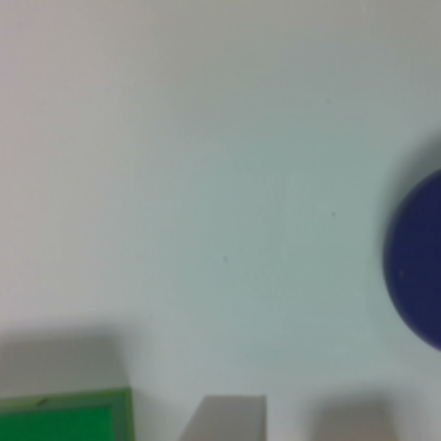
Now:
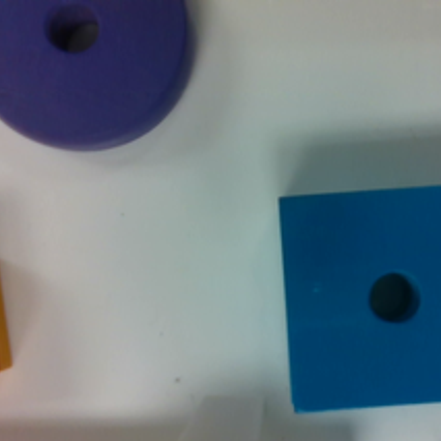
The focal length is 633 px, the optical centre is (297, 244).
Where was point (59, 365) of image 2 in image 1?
out of view
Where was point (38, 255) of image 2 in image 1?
out of view
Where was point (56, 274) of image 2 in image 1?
out of view
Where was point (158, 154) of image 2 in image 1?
out of view
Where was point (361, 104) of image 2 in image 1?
out of view
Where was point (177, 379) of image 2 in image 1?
out of view
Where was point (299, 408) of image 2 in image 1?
out of view
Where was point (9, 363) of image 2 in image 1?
out of view
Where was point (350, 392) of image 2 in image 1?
out of view
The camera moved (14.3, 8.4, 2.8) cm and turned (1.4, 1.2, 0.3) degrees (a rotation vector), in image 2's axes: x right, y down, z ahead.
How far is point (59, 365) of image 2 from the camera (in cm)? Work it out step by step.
Match in image 1: out of view, so can't triangulate
Depth by eye ≈ 22.7 cm
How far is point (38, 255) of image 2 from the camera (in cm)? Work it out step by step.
Match in image 1: out of view, so can't triangulate
Depth by eye ≈ 22.8 cm
